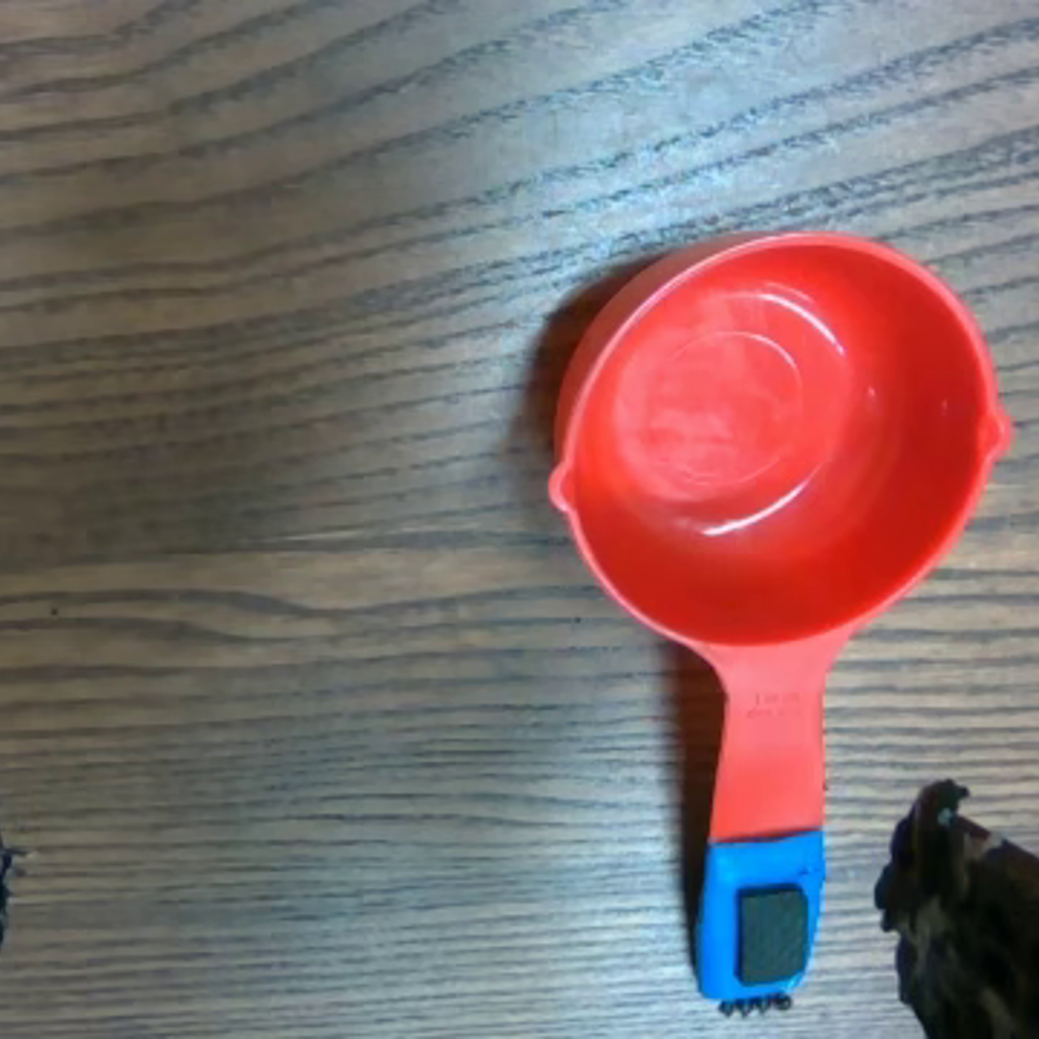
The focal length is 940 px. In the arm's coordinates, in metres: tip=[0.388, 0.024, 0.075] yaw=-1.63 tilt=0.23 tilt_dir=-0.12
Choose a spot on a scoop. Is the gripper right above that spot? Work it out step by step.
Scoop: pixel (786, 428)
Spot straight below the gripper: (448, 603)
Offset right in the image ≈ 0.058 m
Offset up in the image ≈ 0.034 m
Image right, in the arm's axes = (cos(yaw), sin(yaw)) = (cos(-1.63), sin(-1.63)) = (-0.059, -0.998)
Image up, in the arm's axes = (-sin(yaw), cos(yaw)) = (0.998, -0.059)
Move = offset right × image right + offset up × image up = 0.058 × (-0.059, -0.998) + 0.034 × (0.998, -0.059) = (0.031, -0.060) m
Target = tip + move = (0.388, 0.024) + (0.031, -0.060) = (0.419, -0.036) m
Distance to move = √(0.031² + (-0.060)²) = 0.068 m
Lined up (within 0.02 m)? 0.068 ≥ 0.02, so no
